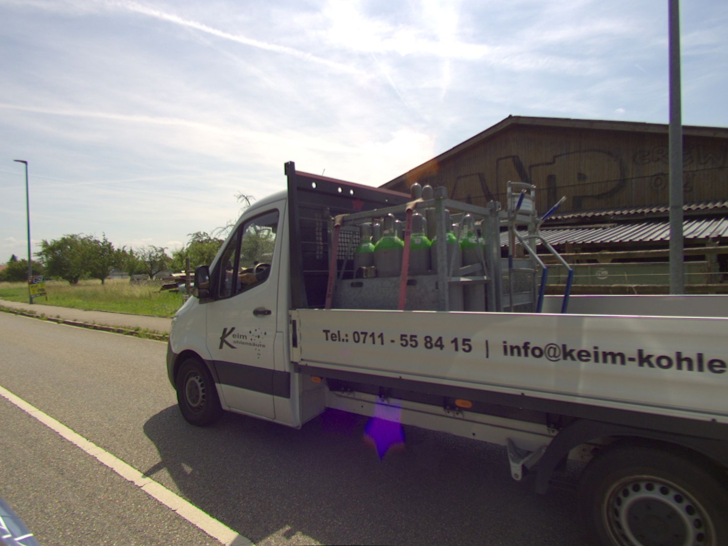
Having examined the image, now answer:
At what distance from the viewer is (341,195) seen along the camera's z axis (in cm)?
334

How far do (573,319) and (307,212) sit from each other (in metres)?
2.08

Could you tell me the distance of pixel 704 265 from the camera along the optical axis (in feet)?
9.09

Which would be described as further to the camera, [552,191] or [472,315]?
[472,315]

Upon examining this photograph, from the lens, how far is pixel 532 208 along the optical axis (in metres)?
3.07

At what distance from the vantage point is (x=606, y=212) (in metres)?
2.40

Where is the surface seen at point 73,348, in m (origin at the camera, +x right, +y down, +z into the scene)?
(-6.47, 1.64, 9.86)

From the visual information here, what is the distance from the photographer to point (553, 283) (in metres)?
2.47

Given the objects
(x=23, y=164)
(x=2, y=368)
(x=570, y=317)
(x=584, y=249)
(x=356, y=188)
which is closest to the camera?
(x=570, y=317)

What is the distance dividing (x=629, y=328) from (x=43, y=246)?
76.1 meters

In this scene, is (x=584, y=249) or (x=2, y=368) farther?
(x=2, y=368)

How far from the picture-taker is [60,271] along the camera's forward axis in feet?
205

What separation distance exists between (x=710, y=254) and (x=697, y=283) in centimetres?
30

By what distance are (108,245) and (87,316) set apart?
41.0m

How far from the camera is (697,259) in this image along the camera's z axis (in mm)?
2779

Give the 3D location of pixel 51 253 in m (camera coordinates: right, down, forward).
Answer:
(-43.37, -2.67, 61.30)

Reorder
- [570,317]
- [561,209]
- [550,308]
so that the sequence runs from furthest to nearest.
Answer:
[561,209]
[550,308]
[570,317]

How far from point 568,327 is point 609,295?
374 mm

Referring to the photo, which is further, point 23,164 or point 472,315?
point 23,164

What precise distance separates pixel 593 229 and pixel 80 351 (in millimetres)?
10204

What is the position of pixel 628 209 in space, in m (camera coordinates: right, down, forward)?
(1.63, -0.38, 2.86)

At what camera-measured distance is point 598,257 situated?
2.46 metres

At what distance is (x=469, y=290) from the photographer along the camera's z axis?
2.83 meters
